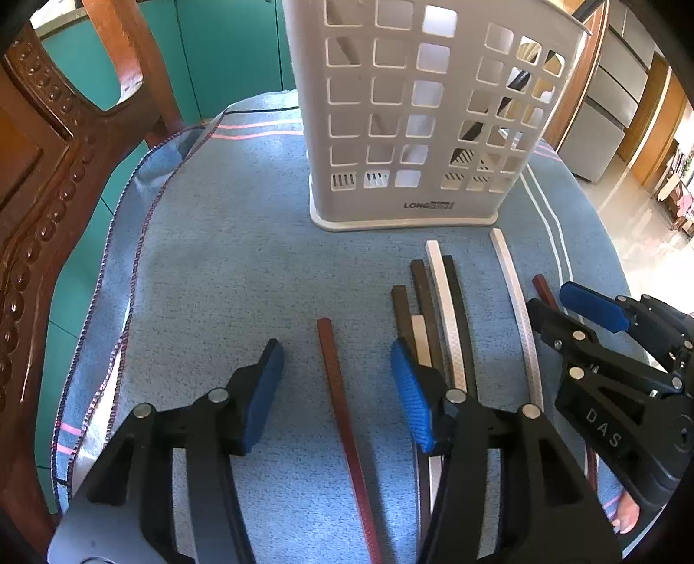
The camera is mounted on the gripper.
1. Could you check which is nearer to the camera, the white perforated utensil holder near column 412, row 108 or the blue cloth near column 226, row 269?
the white perforated utensil holder
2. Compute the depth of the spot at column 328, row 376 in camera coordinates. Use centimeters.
11.6 cm
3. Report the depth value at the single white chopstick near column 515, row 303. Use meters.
0.128 m
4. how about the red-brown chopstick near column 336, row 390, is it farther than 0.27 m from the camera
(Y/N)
N
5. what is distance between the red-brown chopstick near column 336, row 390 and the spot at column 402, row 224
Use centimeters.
10.3 cm
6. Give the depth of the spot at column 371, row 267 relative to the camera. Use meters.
0.145 m
